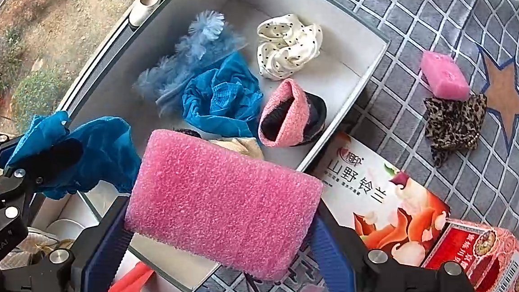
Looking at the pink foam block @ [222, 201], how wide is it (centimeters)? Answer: My estimate is 4.1 centimeters.
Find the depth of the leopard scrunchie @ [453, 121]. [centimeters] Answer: Close to 24.3 centimeters.
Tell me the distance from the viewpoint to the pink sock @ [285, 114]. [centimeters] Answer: It's roughly 26.1 centimeters from the lens.
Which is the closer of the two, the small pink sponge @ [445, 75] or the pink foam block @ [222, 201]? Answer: It's the pink foam block.
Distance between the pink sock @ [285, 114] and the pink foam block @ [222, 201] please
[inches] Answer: Around 7.1 inches.
